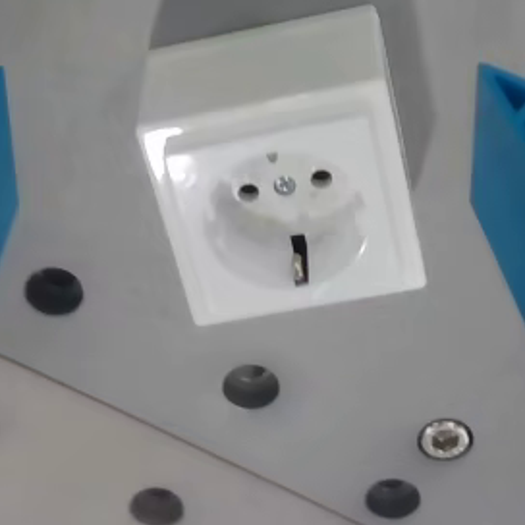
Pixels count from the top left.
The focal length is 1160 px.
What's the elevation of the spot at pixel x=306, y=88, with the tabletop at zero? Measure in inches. 1.7
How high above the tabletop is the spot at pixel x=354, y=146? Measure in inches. 2.0
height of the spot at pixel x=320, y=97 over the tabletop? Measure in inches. 1.8
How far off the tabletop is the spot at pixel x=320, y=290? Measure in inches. 1.9
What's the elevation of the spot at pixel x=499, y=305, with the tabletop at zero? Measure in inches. 0.0
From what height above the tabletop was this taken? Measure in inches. 11.4
